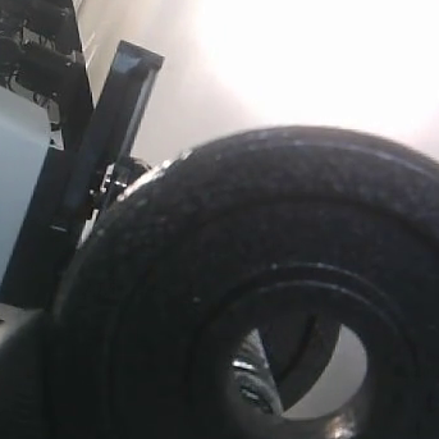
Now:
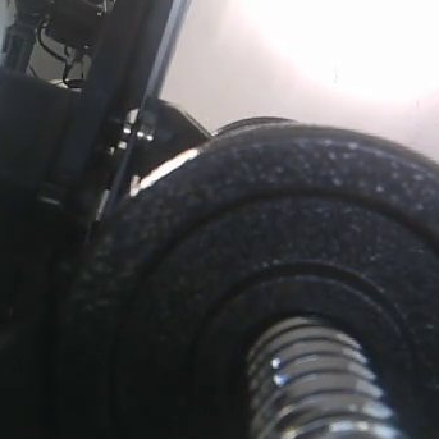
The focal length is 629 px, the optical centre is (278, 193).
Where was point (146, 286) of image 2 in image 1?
moved
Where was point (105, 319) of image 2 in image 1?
moved
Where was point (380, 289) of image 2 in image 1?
moved
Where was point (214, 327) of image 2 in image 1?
moved
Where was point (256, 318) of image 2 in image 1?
moved
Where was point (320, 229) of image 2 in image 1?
moved
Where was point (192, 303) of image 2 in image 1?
moved
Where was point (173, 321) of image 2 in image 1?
moved
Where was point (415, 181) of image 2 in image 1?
moved
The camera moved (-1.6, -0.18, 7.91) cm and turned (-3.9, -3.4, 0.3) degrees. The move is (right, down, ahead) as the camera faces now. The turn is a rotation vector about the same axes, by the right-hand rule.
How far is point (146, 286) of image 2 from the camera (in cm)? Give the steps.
In image 1: it moved, so can't triangulate
Depth ≈ 9.3 cm
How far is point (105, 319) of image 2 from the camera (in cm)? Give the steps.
In image 1: it moved, so can't triangulate
Depth ≈ 9.3 cm
